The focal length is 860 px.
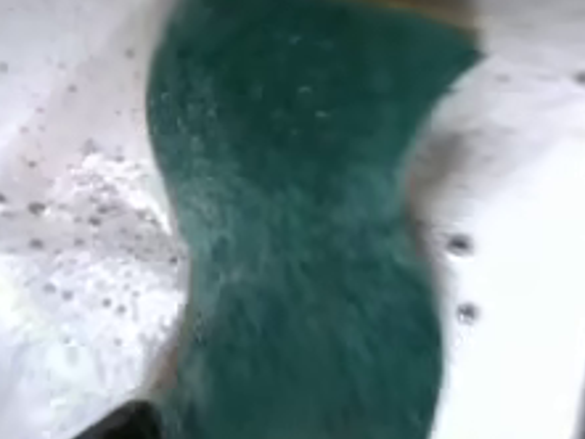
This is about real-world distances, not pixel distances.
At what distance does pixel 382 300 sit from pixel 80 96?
0.083 metres

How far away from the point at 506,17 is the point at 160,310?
110 mm

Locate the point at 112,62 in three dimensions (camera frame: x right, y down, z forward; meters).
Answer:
(-0.040, -0.036, 0.204)

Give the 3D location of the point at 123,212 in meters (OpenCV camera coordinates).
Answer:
(-0.038, -0.002, 0.211)

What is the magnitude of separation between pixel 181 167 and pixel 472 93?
72 mm

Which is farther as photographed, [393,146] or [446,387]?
[446,387]

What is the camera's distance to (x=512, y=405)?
0.225m

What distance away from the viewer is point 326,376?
0.204 meters

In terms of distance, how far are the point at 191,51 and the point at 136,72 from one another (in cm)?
2.4

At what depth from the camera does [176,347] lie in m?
0.212

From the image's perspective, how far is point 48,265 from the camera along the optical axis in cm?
21.3

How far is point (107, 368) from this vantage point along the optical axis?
21.9 centimetres

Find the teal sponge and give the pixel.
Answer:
(313, 210)

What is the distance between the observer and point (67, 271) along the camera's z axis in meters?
0.214

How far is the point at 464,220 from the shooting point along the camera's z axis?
8.44 inches

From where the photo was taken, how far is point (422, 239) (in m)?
0.214
